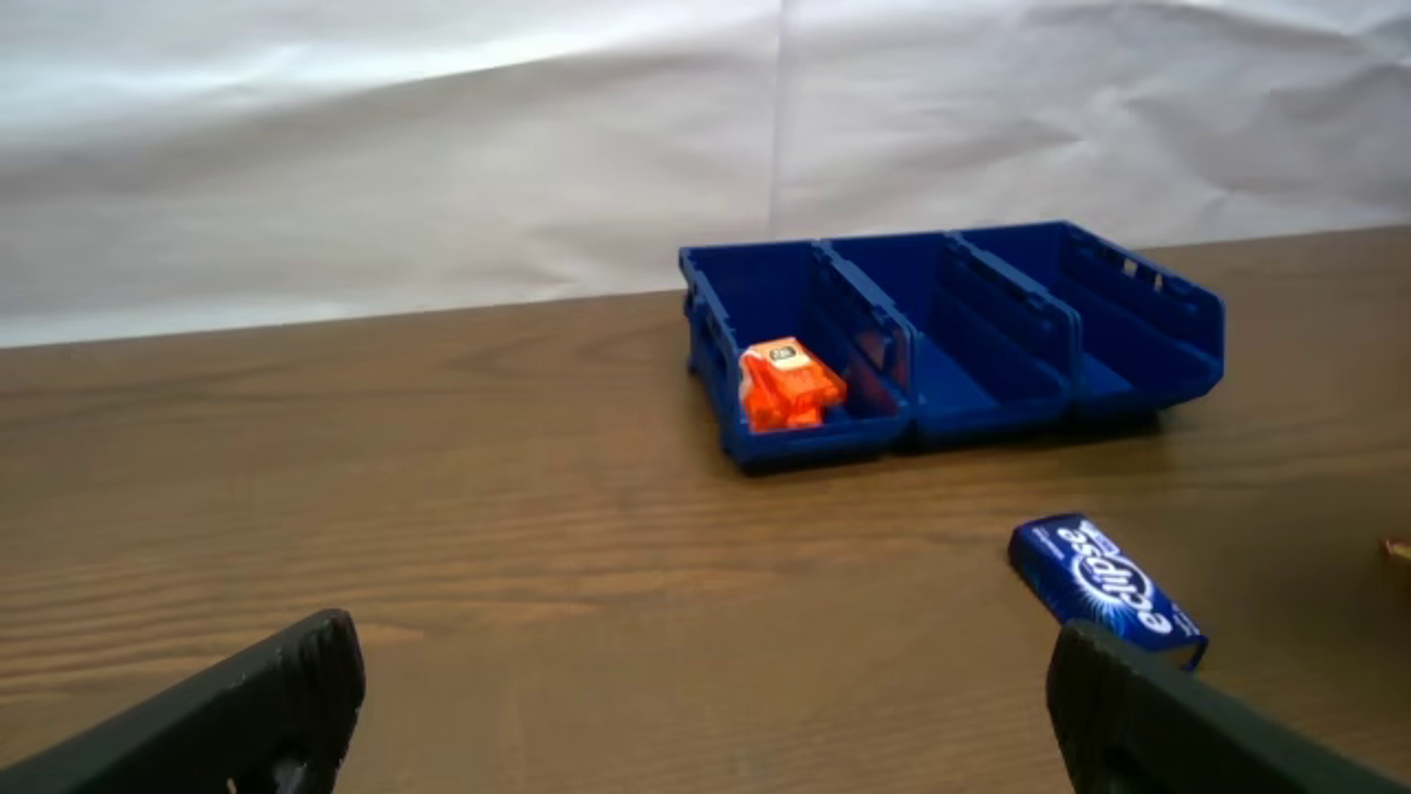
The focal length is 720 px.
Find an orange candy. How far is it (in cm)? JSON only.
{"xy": [788, 384], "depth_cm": 40.9}
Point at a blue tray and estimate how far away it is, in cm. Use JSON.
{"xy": [1004, 413], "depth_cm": 40.7}
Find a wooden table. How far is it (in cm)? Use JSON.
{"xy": [439, 508], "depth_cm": 38.2}
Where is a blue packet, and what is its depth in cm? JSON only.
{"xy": [1107, 585], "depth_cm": 29.9}
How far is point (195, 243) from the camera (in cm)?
53.2
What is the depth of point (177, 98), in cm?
48.3
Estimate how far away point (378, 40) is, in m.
0.486
